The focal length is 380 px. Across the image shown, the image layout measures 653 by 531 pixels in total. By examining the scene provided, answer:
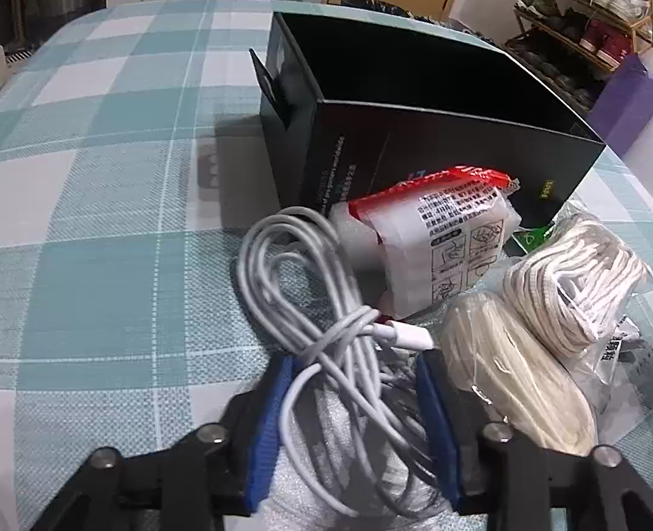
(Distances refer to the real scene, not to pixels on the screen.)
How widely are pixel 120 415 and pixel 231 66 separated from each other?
0.28 metres

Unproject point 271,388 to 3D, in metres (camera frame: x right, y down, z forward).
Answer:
(-0.016, 0.034, 0.100)

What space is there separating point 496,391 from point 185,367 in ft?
0.36

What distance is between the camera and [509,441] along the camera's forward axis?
6.9 centimetres

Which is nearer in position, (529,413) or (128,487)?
(128,487)

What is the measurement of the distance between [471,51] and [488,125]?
0.13 meters

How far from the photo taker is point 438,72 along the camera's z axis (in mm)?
234

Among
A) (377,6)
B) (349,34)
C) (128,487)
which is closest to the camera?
(128,487)

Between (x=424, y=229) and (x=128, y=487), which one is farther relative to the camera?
(x=424, y=229)

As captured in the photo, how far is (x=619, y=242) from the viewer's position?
0.16m

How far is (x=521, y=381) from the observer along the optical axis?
4.34 inches

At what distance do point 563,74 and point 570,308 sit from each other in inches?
64.63

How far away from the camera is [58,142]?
0.19 meters

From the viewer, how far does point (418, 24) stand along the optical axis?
0.49m

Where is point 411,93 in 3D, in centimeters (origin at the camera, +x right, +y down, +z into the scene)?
(6.0, -12.4, 24.6)

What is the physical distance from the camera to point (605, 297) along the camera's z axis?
136 mm

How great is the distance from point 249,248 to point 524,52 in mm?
1826

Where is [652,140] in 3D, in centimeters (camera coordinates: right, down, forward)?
(130.8, -51.6, 102.9)

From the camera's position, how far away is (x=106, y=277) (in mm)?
142

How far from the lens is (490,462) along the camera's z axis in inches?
2.68

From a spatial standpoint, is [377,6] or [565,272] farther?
[377,6]

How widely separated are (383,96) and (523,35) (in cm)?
184.3

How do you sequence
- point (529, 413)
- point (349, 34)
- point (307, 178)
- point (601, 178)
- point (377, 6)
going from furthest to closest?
point (377, 6) > point (601, 178) > point (349, 34) > point (307, 178) > point (529, 413)
